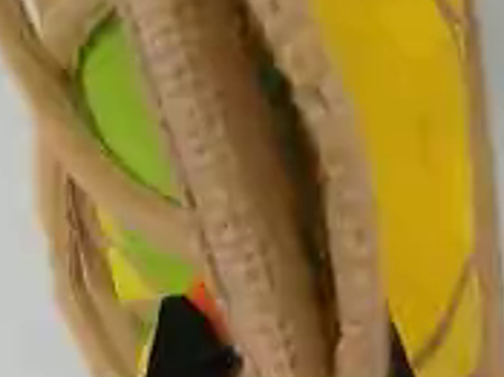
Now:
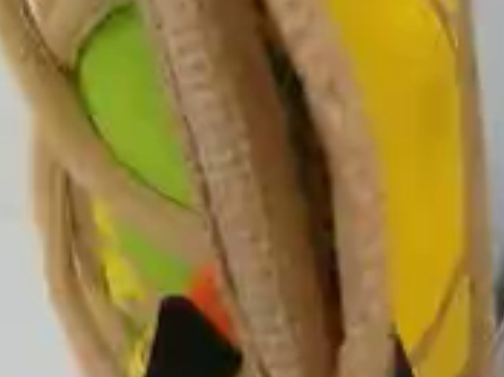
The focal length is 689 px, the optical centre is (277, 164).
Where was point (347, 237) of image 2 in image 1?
moved
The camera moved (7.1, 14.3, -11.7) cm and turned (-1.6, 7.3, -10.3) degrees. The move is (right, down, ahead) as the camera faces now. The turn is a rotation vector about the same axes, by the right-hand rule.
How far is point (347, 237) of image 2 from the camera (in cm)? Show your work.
In image 1: it moved, so can't triangulate
Depth ≈ 9.5 cm
